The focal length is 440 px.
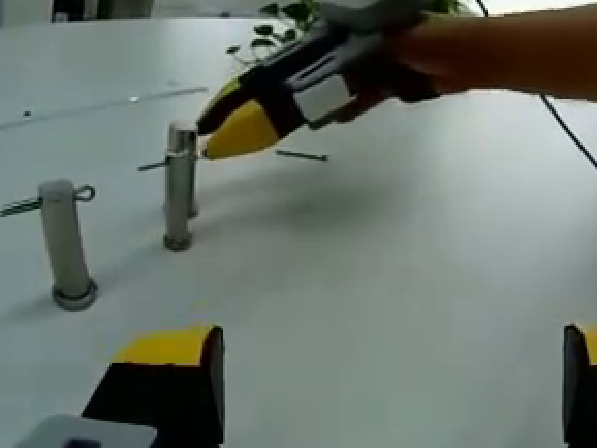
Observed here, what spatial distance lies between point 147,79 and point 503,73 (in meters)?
0.479

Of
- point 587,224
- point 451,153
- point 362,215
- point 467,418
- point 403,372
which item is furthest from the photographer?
point 451,153

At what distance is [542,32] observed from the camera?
0.725ft

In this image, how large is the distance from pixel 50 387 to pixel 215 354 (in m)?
0.113

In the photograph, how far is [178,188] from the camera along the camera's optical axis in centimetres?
25.0

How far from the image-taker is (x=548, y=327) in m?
0.238

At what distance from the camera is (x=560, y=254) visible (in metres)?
0.313

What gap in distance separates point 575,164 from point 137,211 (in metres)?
0.563

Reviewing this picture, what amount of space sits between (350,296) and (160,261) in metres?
0.115

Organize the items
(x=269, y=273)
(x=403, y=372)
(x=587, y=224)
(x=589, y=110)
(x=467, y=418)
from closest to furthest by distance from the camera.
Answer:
(x=467, y=418), (x=403, y=372), (x=269, y=273), (x=587, y=224), (x=589, y=110)

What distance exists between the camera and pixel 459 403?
7.44 inches

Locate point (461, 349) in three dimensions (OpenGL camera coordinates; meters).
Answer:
(0.085, -0.072, -0.221)

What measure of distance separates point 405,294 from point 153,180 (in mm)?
209

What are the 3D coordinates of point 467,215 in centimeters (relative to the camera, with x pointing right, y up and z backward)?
(14.6, 0.5, -36.0)

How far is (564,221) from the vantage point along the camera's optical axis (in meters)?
0.368

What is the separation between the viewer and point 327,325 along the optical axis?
0.231 m

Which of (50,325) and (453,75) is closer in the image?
(50,325)

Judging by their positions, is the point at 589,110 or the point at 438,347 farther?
the point at 589,110

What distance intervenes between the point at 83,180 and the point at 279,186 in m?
0.162

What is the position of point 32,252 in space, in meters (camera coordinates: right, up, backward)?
(-0.166, -0.026, -0.234)

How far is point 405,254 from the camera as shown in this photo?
0.298 metres

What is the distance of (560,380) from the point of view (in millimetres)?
199

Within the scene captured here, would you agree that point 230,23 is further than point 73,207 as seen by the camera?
Yes
